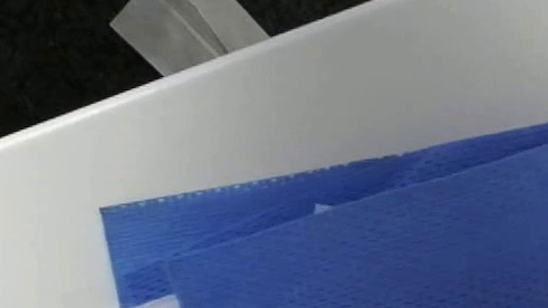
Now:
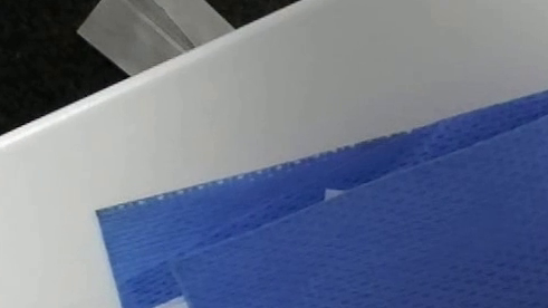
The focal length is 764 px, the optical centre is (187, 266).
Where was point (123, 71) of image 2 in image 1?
[152, 68]
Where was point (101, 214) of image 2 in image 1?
[104, 212]
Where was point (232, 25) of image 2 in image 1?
[261, 30]
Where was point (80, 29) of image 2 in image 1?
[113, 22]
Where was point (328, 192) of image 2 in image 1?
[317, 207]
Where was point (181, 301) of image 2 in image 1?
[172, 299]
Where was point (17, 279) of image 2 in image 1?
[22, 266]
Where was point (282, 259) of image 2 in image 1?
[269, 267]
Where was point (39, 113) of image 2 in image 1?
[67, 101]
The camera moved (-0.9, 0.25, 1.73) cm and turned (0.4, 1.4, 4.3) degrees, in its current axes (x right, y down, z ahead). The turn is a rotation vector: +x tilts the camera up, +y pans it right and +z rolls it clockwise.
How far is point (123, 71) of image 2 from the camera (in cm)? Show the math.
Same point in image 1: (152, 68)
Lens distortion: small
With the camera's turn undone = (152, 68) rotated by (-0.4, -1.4, -4.3) degrees = (119, 77)
Parallax in y = 77 - 71 = 6 px, too small to triangulate
Depth by eye ≈ 113.7 cm
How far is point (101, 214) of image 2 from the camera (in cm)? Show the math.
Same point in image 1: (104, 212)
Lens distortion: small
With the camera's turn undone = (104, 212) rotated by (-0.4, -1.4, -4.3) degrees = (81, 224)
Parallax in x = 81 - 101 = -20 px
Pixels from centre = 81 - 187 = -106 px
Depth = (focal length * move right - pixels from centre * move ahead) / parallax = (764 * (-0.9) - (-106) * 1.73) / (-20) = (-687.6 - (-183.38)) / (-20) = -504.22 / (-20) = 25.2 cm
